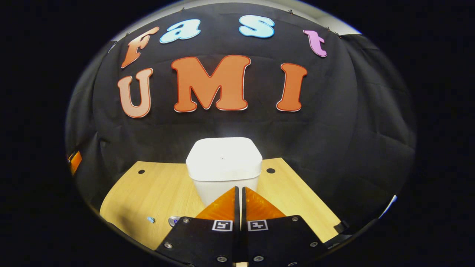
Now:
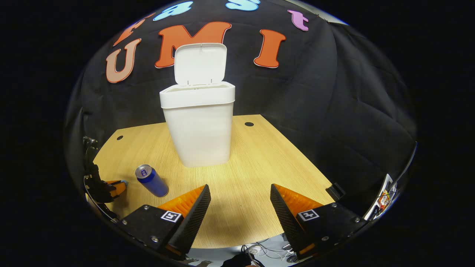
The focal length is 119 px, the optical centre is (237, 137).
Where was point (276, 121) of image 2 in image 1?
[298, 162]
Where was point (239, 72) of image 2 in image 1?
[262, 119]
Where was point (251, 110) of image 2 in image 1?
[273, 154]
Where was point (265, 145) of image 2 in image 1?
[286, 194]
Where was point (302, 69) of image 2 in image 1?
[323, 107]
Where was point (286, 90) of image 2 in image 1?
[308, 131]
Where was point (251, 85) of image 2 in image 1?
[273, 131]
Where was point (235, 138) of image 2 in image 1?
[258, 187]
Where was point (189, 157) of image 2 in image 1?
hidden
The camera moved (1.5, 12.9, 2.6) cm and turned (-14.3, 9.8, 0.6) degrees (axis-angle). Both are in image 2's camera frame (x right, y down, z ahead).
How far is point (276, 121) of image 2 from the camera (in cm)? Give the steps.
Same point in image 1: (298, 162)
Lens distortion: too large to triangulate
Depth by eye ≈ 82.1 cm
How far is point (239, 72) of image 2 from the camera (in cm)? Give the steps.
Same point in image 1: (262, 119)
Lens distortion: too large to triangulate
Depth by eye ≈ 53.3 cm
